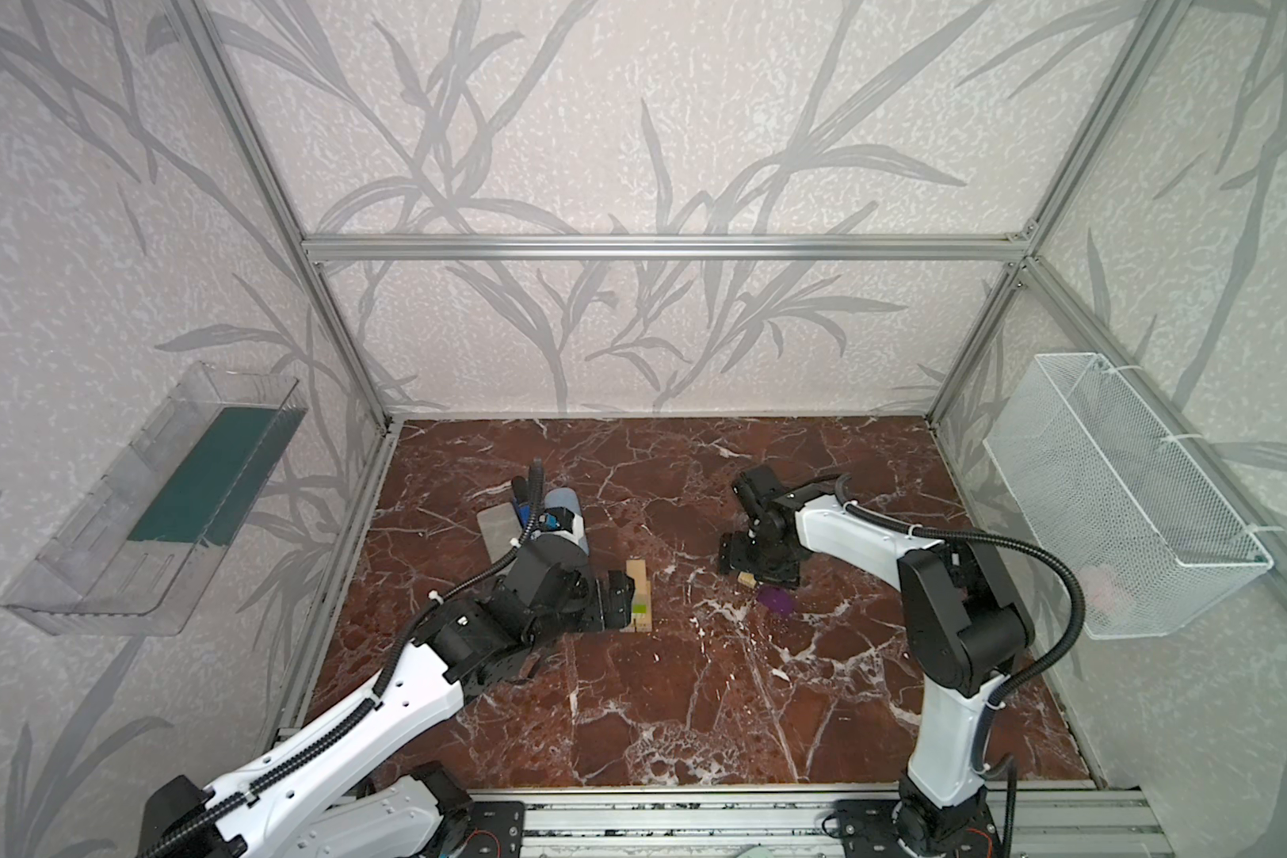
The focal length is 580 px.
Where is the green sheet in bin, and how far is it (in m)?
(208, 495), 0.639 m
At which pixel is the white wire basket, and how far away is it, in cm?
(1115, 543), 80.3 cm
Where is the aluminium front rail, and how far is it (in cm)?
(618, 827), 77.0 cm
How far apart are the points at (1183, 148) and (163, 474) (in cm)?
132.5
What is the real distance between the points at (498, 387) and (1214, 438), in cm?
112.0
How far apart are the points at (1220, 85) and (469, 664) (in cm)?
104.8
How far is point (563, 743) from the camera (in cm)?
82.7
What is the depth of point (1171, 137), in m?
0.744
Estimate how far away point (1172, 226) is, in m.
0.742
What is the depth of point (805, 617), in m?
0.955
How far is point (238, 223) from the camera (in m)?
0.845
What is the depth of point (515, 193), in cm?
92.2
